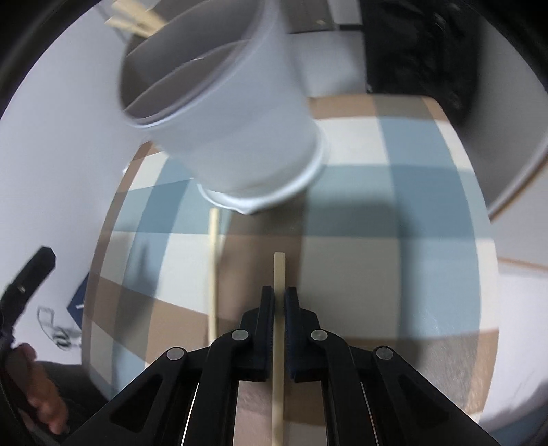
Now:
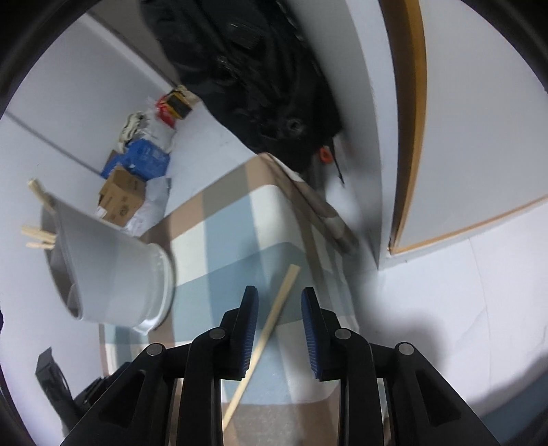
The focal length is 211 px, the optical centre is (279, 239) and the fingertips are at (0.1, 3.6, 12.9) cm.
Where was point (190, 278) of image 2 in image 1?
[358, 162]
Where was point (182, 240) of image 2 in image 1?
[340, 124]
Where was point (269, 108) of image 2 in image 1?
[443, 73]
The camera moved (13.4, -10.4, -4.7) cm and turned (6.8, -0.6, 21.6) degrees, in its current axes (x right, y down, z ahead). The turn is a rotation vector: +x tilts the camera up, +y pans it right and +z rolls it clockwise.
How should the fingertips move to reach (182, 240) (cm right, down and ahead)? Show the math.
Same point in image 1: (340, 124)
Lens distortion: too large to triangulate
Estimated depth ≈ 23.3 cm
Right of the camera ≈ -11.6 cm
Down from the camera ≈ 0.2 cm
Offset = (right, down, depth) − fingertips = (-11.6, 0.2, 23.3) − (0.1, 3.6, 12.9) = (-11.7, -3.4, 10.4) cm
Between the fingers? no
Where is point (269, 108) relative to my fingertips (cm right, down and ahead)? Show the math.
Same point in image 1: (443, 73)
Lens distortion: too large to triangulate
Estimated depth ≈ 21.7 cm
Right of the camera ≈ -1.2 cm
Down from the camera ≈ -15.6 cm
Offset = (right, down, depth) − fingertips = (-1.2, -15.6, 21.7) − (0.1, 3.6, 12.9) = (-1.3, -19.2, 8.8) cm
Between the fingers? no
